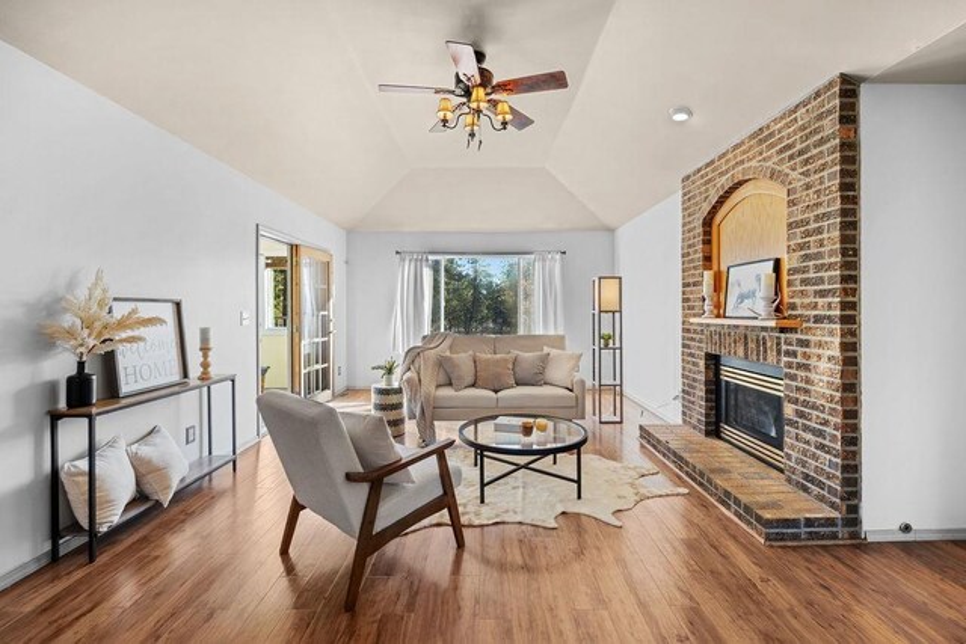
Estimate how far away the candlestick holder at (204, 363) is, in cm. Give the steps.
Opposite edges: (205, 346), (205, 380)
Real span: about 24.1 cm
Span in the image = 380 - 346 = 34 px
Focal length: about 500 px
Distance = focal length * real span / span in the image = 500 * 24.1 / 34 = 354.4 cm
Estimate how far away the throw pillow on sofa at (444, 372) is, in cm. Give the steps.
Opposite edges: (444, 354), (444, 386)
Real span: about 30.9 cm
Span in the image = 386 - 354 = 32 px
Distance = focal length * real span / span in the image = 500 * 30.9 / 32 = 482.8 cm
